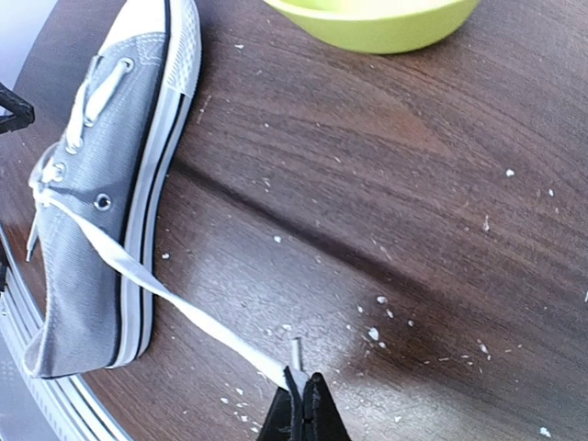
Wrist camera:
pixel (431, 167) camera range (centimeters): 12.3
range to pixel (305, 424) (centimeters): 6.5
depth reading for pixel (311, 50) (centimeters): 14.7
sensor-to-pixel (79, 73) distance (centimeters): 23.7
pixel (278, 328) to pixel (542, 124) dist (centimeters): 15.5
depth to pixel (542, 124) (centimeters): 10.5
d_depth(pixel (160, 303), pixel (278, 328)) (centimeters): 2.7
